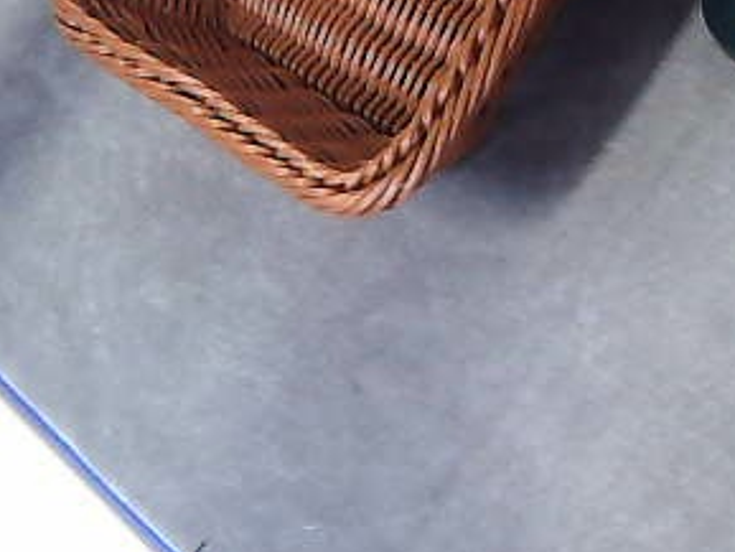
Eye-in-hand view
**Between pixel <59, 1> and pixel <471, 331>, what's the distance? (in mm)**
roughly 196 millimetres

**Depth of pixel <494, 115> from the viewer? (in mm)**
It's 399 millimetres away.

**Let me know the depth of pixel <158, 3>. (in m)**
About 0.469 metres from the camera.

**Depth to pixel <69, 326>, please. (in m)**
The camera is 0.498 metres from pixel <69, 326>.

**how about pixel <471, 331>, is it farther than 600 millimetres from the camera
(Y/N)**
N

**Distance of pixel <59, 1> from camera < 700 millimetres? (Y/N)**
Y

